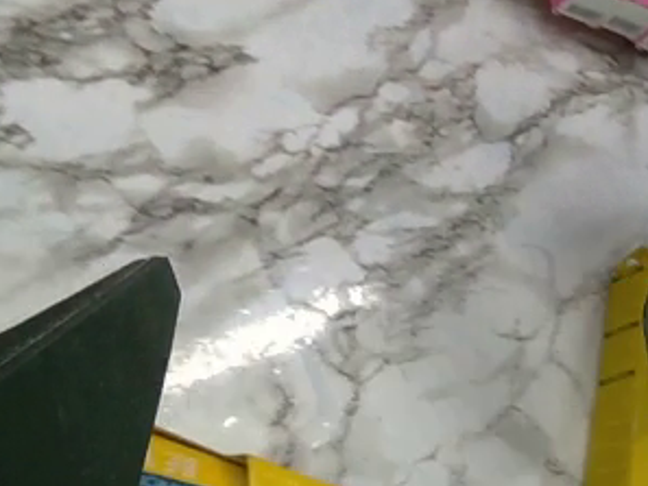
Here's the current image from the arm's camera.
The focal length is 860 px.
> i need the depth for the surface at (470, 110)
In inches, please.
About 19.9 in.
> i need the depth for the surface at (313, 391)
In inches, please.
About 15.6 in.
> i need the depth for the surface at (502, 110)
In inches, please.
About 20.4 in.
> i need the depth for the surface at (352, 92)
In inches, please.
About 18.5 in.
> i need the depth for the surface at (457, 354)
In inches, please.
About 17.2 in.
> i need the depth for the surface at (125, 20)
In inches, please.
About 16.6 in.
